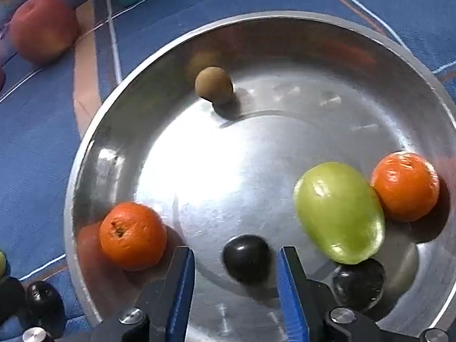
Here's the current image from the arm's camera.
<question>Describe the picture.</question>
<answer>A gripper reaches over a round metal bowl holding several fruits of different colours.</answer>
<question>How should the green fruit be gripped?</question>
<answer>Hold it gently around its middle, since its smooth, rounded skin could slip or bruise.</answer>
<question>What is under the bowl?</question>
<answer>The bowl sits on a blue cloth with stripes.</answer>
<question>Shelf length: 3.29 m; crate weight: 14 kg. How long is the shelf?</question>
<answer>The shelf is 3.29 m long.</answer>
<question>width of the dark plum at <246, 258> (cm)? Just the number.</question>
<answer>2.6</answer>
